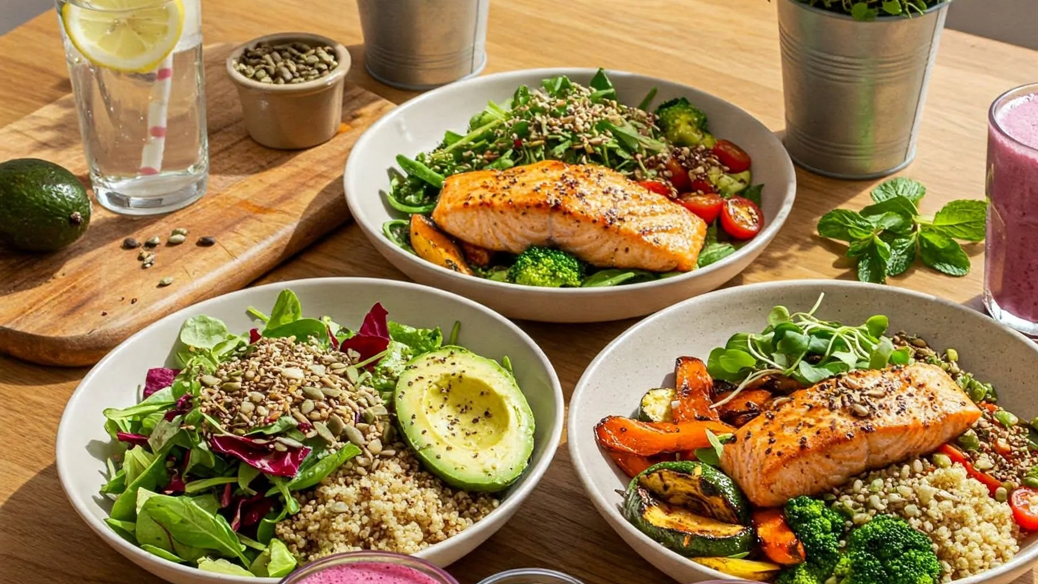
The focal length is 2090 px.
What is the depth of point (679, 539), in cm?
88.8
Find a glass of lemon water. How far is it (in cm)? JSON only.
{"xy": [138, 71], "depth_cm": 108.4}
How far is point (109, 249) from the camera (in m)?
1.104
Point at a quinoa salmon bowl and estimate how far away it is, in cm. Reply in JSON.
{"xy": [834, 443], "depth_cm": 92.0}
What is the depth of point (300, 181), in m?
1.163
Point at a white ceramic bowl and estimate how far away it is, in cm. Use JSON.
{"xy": [846, 304], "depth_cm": 103.1}
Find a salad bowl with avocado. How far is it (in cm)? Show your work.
Location: (308, 432)
Edge pixels: (57, 463), (560, 397)
Size in the image = sqrt((560 - 57)**2 + (463 - 397)**2) = 507 px
Actual size ~ 22.6 cm
Depth = focal length * actual size / size in the image = 2090 * 22.6 / 507 = 93.2 cm
